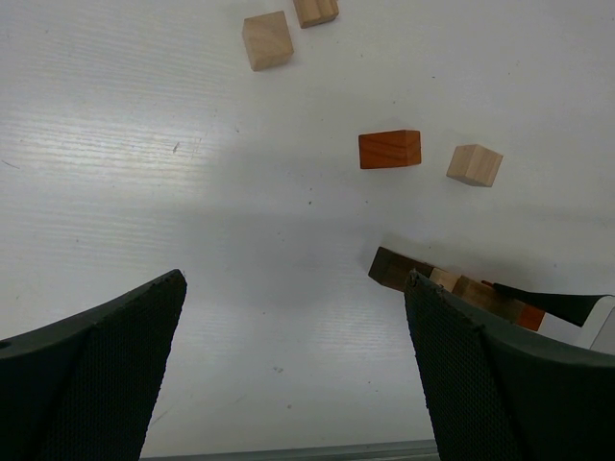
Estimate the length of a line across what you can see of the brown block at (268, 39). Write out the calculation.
True span ≈ 3.3 cm
Opposite edges: (246, 46), (290, 34)
Span in the image = √((290 - 246)² + (46 - 34)²) = 46 px
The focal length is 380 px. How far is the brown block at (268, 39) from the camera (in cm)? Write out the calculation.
Distance from the camera = focal length · true span / span in the image = 380 · 3.3 / 46 = 27.3 cm
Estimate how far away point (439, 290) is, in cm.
11.9
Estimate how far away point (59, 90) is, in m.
0.270
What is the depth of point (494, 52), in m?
0.341
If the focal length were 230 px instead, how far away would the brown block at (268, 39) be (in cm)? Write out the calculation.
Distance from the camera = focal length · true span / span in the image = 230 · 3.3 / 46 = 16.5 cm
